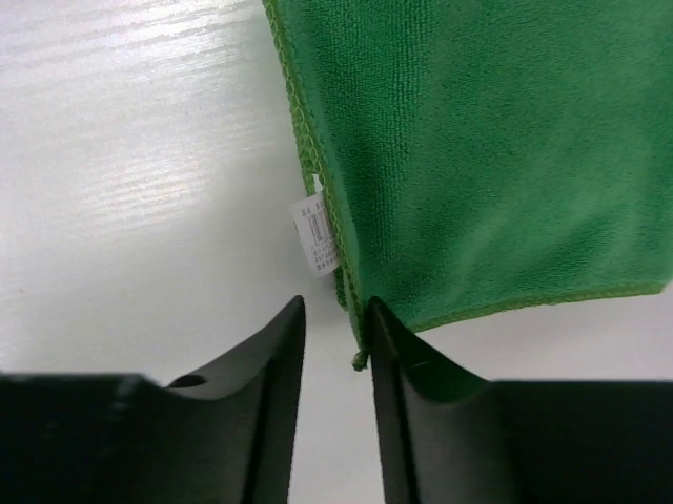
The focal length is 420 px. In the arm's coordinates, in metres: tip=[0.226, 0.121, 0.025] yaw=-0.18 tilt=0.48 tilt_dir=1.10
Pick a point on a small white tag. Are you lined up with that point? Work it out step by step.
Small white tag: at (317, 236)
Going straight down, the gripper lands at: (334, 285)
Gap right in the picture ~ -0.006 m
Gap up in the picture ~ 0.024 m
Picture right, in the arm's axes = (cos(yaw), sin(yaw)) = (cos(-0.18), sin(-0.18)) = (0.984, -0.179)
Picture up, in the arm's axes = (-sin(yaw), cos(yaw)) = (0.179, 0.984)
Move = gap right * picture right + gap up * picture up = -0.006 * (0.984, -0.179) + 0.024 * (0.179, 0.984) = (-0.002, 0.025) m
Goal = tip + move = (0.226, 0.121) + (-0.002, 0.025) = (0.224, 0.146) m
Length of the move = sqrt((-0.002)**2 + 0.025**2) = 0.025 m
Lined up (within 0.02 m)? 0.025 >= 0.02, so no
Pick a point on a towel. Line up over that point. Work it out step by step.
Towel: at (473, 158)
Going straight down, the gripper lands at: (334, 285)
Gap right in the picture ~ 0.051 m
Gap up in the picture ~ 0.046 m
Picture right, in the arm's axes = (cos(yaw), sin(yaw)) = (cos(-0.18), sin(-0.18)) = (0.984, -0.179)
Picture up, in the arm's axes = (-sin(yaw), cos(yaw)) = (0.179, 0.984)
Move = gap right * picture right + gap up * picture up = 0.051 * (0.984, -0.179) + 0.046 * (0.179, 0.984) = (0.058, 0.036) m
Goal = tip + move = (0.226, 0.121) + (0.058, 0.036) = (0.284, 0.157) m
Length of the move = sqrt(0.058**2 + 0.036**2) = 0.068 m
Lined up already (within 0.02 m)? 0.068 >= 0.02, so no
